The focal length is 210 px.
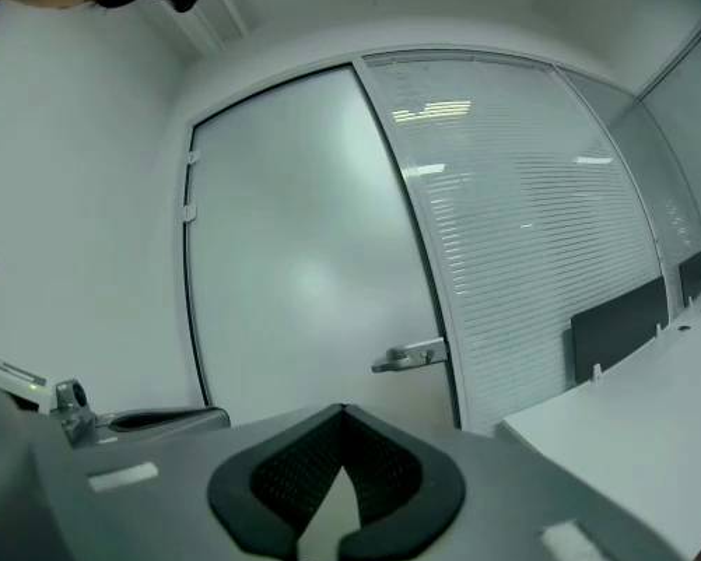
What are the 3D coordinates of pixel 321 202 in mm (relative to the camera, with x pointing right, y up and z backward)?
(-96, 262, -686)

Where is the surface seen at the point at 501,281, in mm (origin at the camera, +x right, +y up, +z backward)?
(459, 4, -570)

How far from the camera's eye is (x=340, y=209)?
67.3cm

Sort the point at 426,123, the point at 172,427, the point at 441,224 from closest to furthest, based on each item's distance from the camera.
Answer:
1. the point at 172,427
2. the point at 441,224
3. the point at 426,123

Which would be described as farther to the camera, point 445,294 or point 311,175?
point 311,175

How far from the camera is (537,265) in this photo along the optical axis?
560 millimetres

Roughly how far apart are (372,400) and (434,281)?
1.282 ft

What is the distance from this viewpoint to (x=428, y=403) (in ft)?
1.77

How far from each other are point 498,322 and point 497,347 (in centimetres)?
7.5

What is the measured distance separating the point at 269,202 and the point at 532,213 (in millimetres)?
913

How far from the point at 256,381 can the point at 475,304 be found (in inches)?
28.83

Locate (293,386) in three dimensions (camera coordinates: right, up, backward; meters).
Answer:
(-0.181, -0.333, -0.599)

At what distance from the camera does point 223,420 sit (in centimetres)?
12.1

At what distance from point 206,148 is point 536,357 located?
5.200 feet

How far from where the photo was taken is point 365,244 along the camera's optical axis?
0.64 m

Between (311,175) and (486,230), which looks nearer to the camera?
(486,230)

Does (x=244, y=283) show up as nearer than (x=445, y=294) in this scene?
No

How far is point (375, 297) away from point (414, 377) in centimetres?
26.1

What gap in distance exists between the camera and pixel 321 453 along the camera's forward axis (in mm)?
76

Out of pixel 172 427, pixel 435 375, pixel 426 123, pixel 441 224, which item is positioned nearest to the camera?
pixel 172 427

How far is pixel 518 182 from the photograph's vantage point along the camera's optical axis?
60.9 cm

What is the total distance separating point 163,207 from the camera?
2.540 ft

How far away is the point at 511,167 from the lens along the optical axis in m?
0.62
